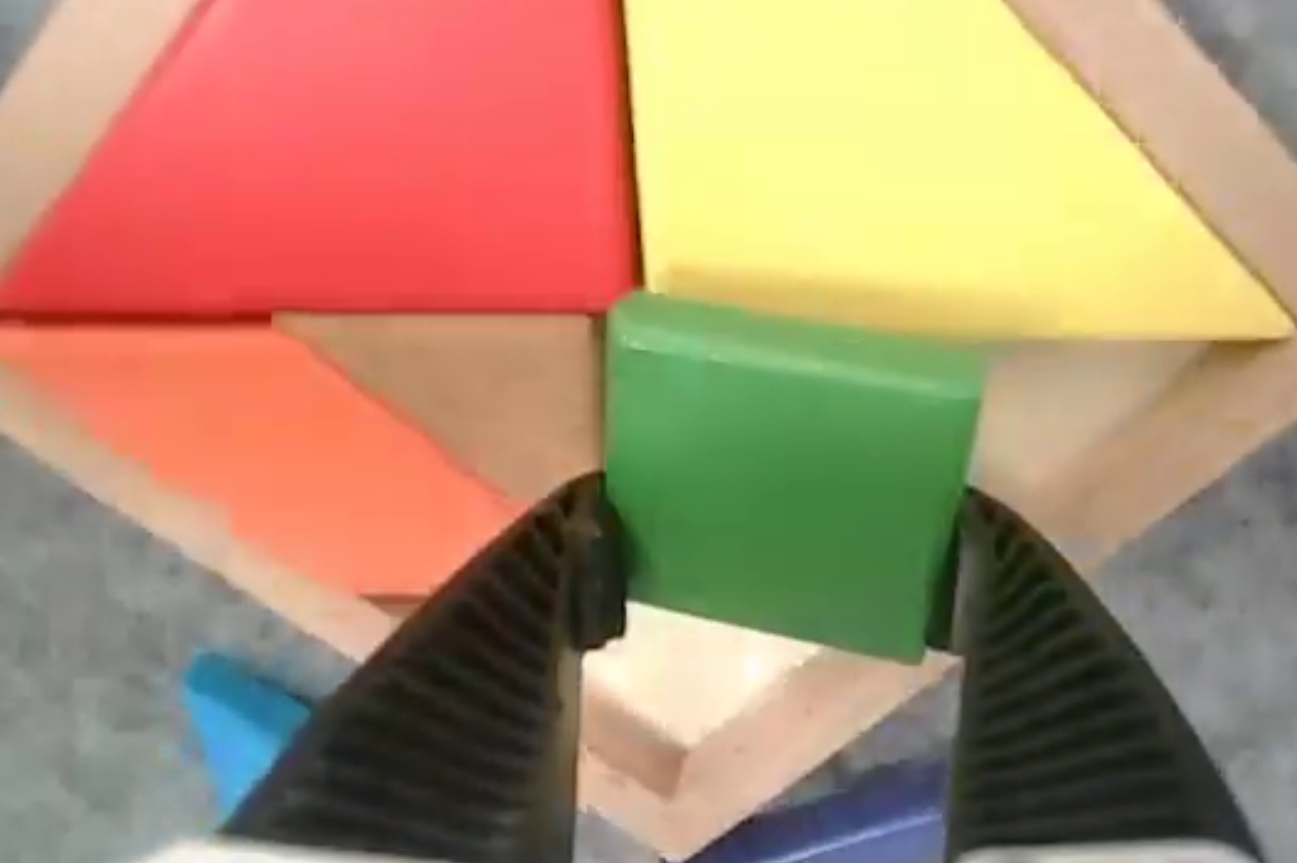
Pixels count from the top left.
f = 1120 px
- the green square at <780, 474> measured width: 4 centimeters.
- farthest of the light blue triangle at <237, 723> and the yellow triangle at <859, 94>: The light blue triangle.
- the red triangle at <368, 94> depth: 11 centimeters.
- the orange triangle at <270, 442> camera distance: 13 centimeters.
